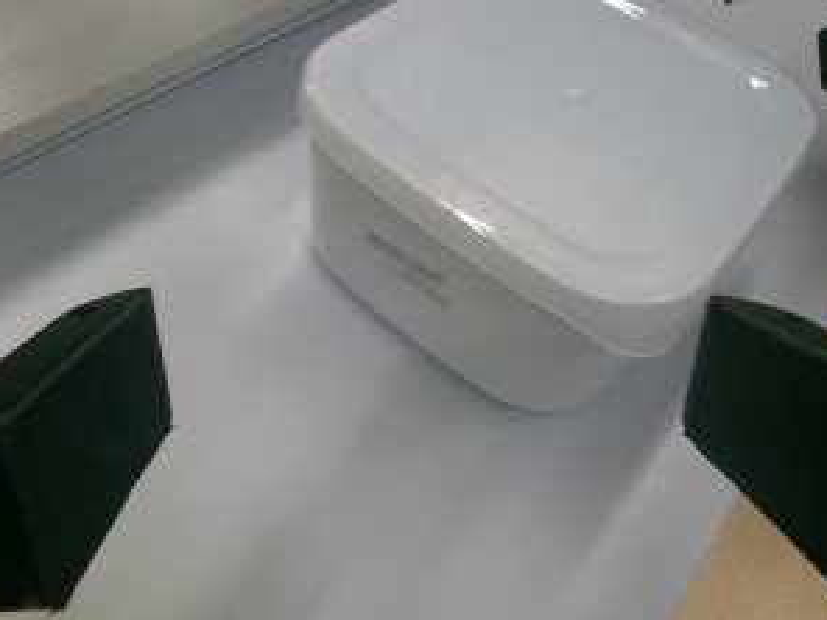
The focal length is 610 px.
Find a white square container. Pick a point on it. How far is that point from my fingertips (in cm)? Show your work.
Where the fingertips would meet: at (439, 346), depth ≈ 11.2 cm
White square container: at (560, 141), depth ≈ 15.5 cm
Ahead = object depth - fingertip depth = 15.5 - 11.2 = 4.3 cm
Right of the fingertips ≈ 3.5 cm
Down from the fingertips ≈ -5.2 cm
Total distance = sqrt(ahead^2 + right^2 + down^2) = sqrt(4.3^2 + 3.5^2 + (-5.2)^2) = 7.6 cm
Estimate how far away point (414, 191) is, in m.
0.134
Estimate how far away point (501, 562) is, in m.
0.154
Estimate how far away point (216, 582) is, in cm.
14.4
